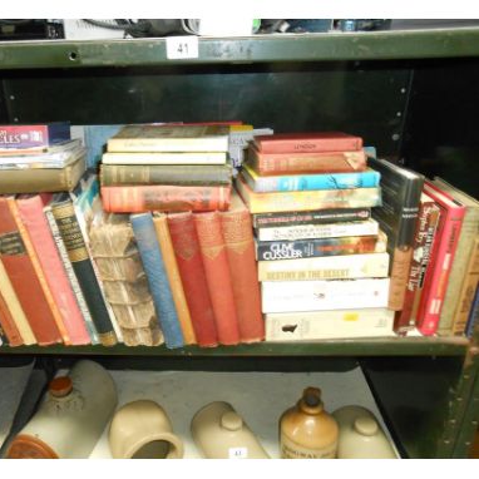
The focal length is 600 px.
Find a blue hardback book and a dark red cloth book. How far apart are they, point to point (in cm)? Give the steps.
Blue hardback book: at (310, 181), depth ≈ 90.7 cm
Dark red cloth book: at (193, 277), depth ≈ 92.9 cm
Difference in the image plane ≈ 23.0 cm
Depth difference = 92.9 - 90.7 = 2.2 cm
Distance = √(difference in the image plane² + depth difference²) = √(23.0² + 2.2²) = 23.1 cm
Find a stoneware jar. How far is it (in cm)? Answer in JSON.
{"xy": [69, 415], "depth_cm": 119.1}
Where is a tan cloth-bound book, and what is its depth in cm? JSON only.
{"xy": [173, 277], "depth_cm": 93.0}
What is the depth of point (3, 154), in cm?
91.1
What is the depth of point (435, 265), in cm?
93.8
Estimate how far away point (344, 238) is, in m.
0.93
